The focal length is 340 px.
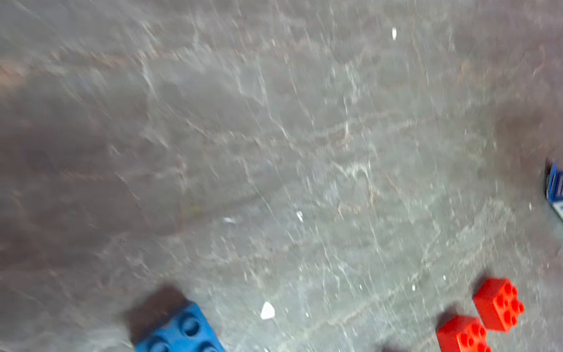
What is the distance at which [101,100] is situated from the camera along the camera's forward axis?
7.23 inches

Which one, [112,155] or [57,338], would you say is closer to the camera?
[57,338]

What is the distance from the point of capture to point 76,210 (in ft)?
0.550

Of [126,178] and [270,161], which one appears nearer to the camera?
[126,178]

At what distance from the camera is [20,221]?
0.157 meters

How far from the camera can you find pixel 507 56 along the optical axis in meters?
0.394

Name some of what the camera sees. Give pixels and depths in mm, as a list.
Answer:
- small blue brick (181, 347): 157 mm

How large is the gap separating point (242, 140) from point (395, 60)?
16.5 cm

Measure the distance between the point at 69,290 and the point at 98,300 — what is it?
1.3 cm

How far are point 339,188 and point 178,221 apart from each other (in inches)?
4.43

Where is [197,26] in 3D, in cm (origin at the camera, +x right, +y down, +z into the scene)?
(-5.0, -8.3, 21.8)

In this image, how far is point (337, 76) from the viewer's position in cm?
26.3

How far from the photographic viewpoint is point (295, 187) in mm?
226

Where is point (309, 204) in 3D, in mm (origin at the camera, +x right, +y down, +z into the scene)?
(19, 19, 228)

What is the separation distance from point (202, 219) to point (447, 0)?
1.067 feet

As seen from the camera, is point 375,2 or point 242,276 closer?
point 242,276

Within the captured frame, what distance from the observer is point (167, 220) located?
0.609 feet

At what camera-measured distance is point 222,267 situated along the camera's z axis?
19.3 cm
